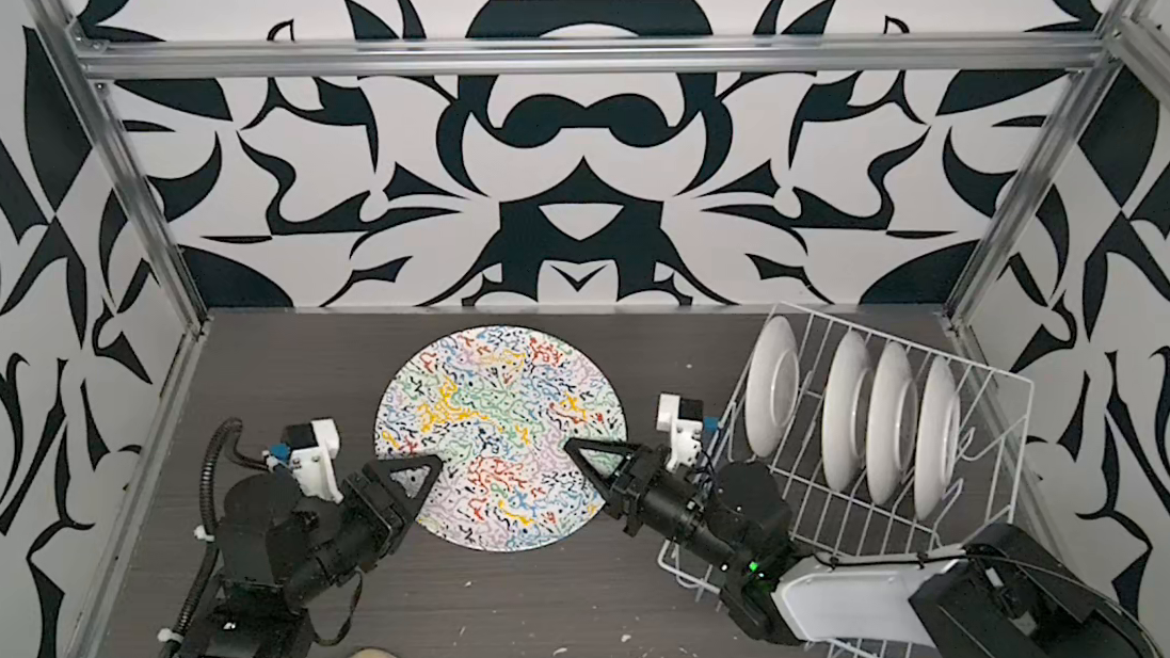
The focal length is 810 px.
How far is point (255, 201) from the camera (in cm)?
113.7
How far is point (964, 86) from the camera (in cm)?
101.4
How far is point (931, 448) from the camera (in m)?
0.922
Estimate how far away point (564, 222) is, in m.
1.184
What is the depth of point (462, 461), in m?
0.815
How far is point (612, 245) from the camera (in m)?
1.169
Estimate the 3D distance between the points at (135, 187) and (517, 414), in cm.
64.7
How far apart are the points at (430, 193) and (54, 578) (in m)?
0.673
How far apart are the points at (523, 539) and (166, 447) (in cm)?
61.7
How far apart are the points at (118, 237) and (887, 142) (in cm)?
103.6
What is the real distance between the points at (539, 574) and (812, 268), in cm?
64.4
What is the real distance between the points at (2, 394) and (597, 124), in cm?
75.8
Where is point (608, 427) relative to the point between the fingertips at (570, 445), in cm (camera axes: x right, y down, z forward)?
4.0, -1.8, 1.0
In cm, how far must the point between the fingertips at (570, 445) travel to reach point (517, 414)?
6.4
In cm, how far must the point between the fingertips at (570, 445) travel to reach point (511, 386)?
9.0
